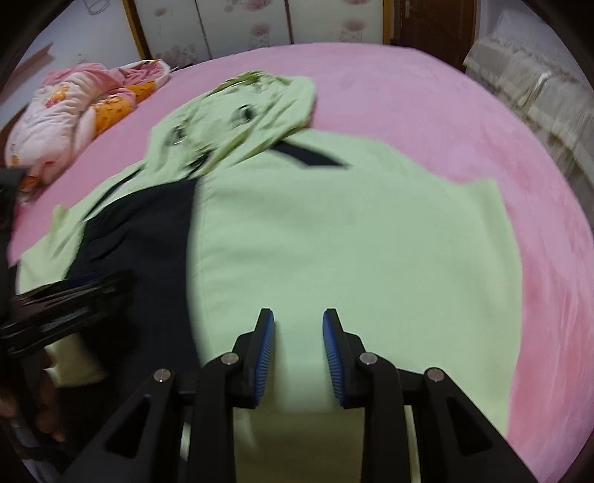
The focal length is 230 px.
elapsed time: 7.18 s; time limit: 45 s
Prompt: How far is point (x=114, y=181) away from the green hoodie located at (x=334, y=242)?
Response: 342 millimeters

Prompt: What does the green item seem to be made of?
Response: It seems to be made of soft fabric.

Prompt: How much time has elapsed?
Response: 7.18 s

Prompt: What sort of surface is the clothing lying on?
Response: It is lying on a pink, cloth-covered surface that looks like a bed.

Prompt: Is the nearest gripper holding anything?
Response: No, its jaws are open with nothing gripped between them.

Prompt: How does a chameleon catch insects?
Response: It shoots out its long, sticky tongue to grab them.

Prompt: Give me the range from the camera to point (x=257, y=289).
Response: 148 millimeters

